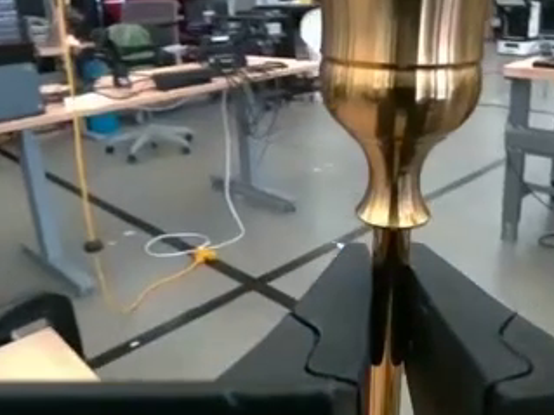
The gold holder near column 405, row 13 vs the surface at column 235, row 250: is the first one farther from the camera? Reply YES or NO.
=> NO.
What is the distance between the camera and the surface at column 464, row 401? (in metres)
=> About 0.065 metres.
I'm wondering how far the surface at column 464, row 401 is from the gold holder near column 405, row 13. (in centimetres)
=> About 5.2 centimetres.
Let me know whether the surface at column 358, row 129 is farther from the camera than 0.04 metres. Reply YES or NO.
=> YES.
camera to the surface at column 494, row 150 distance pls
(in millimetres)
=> About 3784 millimetres.
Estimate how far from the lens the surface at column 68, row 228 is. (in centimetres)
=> About 299.9 centimetres.
